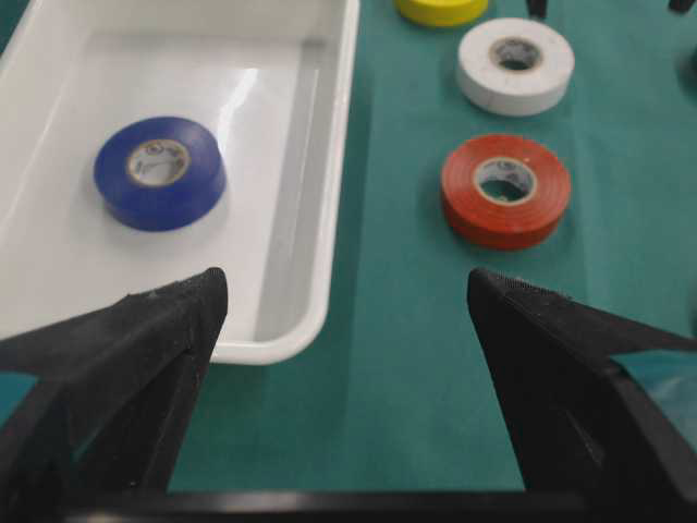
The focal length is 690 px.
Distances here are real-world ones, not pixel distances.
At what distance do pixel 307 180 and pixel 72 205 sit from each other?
14.5cm

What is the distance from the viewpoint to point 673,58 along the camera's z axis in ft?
1.592

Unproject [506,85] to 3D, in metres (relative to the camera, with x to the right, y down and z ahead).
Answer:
(0.110, -0.111, 0.448)

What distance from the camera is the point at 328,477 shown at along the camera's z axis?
33.0 centimetres

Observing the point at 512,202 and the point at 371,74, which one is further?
the point at 371,74

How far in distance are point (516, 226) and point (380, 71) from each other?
163mm

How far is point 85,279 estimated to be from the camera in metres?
0.394

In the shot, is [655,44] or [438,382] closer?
[438,382]

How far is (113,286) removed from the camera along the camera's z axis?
1.282 ft

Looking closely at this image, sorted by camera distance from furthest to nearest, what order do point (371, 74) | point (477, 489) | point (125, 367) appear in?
1. point (371, 74)
2. point (477, 489)
3. point (125, 367)

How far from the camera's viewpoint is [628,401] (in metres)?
0.088

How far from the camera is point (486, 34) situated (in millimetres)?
476

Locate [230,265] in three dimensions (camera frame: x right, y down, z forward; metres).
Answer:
(-0.061, 0.005, 0.396)

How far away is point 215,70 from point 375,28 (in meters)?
0.121

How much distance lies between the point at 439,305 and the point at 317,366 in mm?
75

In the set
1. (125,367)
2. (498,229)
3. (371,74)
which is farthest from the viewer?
(371,74)

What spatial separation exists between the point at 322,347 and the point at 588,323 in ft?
0.853

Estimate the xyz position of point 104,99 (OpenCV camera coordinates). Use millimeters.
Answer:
(-159, -107, 472)

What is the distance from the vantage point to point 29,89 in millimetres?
449

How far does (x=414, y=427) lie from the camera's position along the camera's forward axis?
13.50 inches

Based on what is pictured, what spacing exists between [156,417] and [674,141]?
41.2 cm

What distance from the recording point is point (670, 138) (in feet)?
1.458

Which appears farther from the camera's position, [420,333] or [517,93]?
[517,93]
